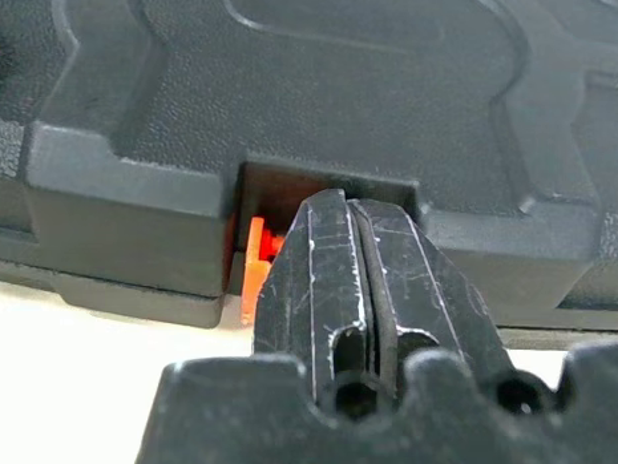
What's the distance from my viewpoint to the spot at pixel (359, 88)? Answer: 12.3 cm.
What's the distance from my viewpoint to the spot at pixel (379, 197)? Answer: 10.9 cm.
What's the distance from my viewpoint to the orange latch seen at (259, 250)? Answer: 11.5 cm.
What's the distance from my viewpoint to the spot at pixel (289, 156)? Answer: 10.6 cm.
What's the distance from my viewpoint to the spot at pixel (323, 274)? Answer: 7.4 cm.
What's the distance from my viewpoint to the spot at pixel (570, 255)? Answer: 11.1 cm.
